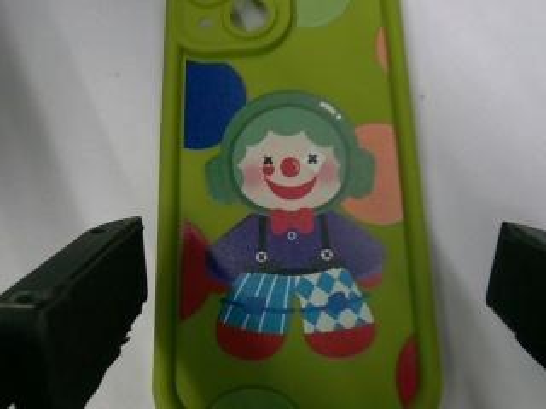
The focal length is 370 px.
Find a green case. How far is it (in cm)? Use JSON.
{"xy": [296, 316], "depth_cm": 9.8}
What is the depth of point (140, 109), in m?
0.12
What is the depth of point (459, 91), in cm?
12.2
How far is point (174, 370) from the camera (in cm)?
9.8
